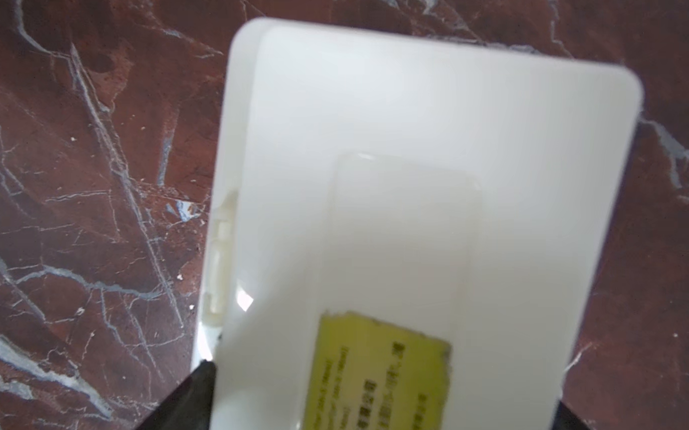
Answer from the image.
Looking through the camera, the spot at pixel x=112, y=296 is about 18.5 centimetres away.
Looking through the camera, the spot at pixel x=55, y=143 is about 17.4 centimetres away.
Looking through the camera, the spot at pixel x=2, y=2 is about 16.3 centimetres away.
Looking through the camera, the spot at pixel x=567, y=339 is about 6.6 centimetres away.
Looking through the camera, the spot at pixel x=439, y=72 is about 6.2 centimetres away.
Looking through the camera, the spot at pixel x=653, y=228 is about 15.1 centimetres away.
